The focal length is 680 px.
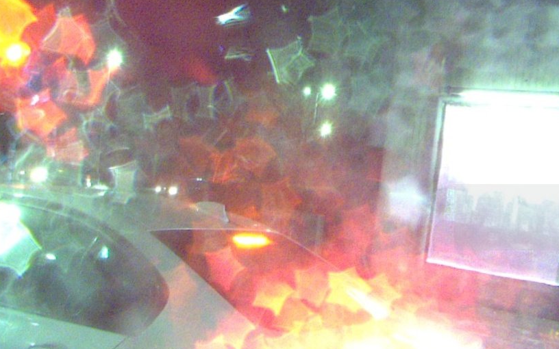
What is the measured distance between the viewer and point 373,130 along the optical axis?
1789cm

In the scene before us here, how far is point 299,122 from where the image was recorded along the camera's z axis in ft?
125

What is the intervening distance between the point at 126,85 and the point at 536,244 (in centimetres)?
6813

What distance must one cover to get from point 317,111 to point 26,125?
24014 millimetres

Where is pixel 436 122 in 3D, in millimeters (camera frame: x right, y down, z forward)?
(2516, -803, 11133)

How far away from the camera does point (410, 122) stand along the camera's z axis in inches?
447

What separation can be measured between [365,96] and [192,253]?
1160 inches

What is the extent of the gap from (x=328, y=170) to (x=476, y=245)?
6322 millimetres

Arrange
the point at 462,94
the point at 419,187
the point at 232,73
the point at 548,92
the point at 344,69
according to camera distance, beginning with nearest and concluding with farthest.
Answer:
the point at 548,92
the point at 462,94
the point at 419,187
the point at 232,73
the point at 344,69

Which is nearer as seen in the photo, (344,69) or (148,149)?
(344,69)

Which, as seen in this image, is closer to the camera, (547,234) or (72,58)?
(547,234)

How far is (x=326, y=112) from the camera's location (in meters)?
35.4

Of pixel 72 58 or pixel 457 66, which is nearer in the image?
pixel 457 66

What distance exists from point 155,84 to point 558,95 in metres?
21.5

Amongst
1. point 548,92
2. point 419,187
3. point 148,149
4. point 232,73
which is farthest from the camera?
point 148,149

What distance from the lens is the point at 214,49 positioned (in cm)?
2860

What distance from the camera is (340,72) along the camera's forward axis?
118 ft

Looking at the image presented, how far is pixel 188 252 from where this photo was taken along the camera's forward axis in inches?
102

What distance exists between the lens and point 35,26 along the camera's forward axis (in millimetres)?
62131

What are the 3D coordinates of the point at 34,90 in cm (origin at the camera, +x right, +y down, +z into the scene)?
(-446, -147, 1206)

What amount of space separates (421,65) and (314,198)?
494 cm

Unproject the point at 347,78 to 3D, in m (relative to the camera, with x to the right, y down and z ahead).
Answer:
(3.57, -4.93, 36.64)

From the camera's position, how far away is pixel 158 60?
95.8 ft
